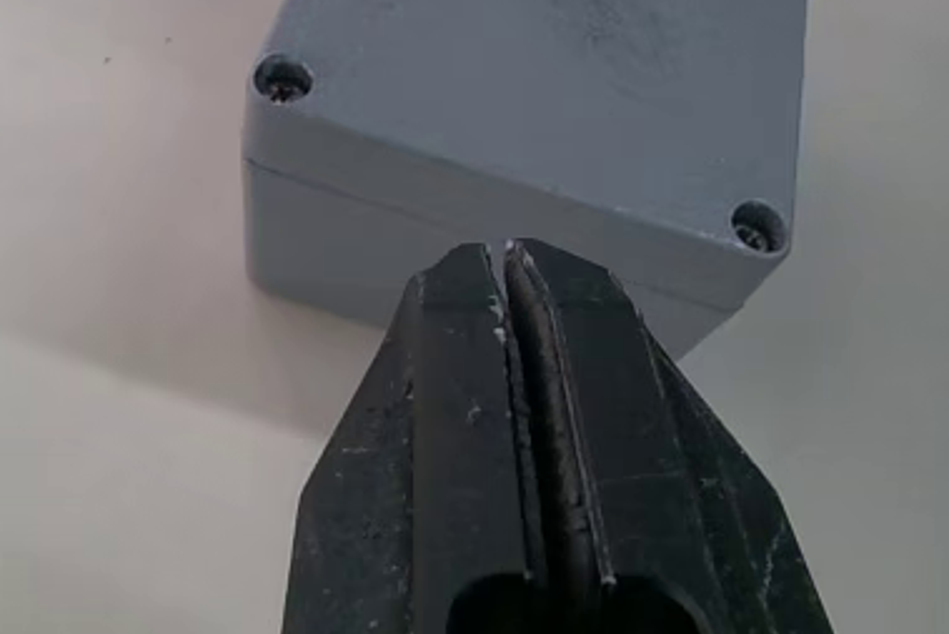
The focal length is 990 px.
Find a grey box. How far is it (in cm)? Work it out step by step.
Pixel: (517, 48)
Opposite edges: (262, 49), (800, 107)
Apparent size = √((800 − 262)² + (107 − 49)²) = 541 px
Physical size ≈ 7.2 cm
Depth = focal length × physical size / apparent size = 990 × 7.2 / 541 = 13.2 cm
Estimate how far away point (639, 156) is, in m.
0.125
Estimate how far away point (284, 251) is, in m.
0.147
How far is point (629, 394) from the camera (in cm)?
6.8
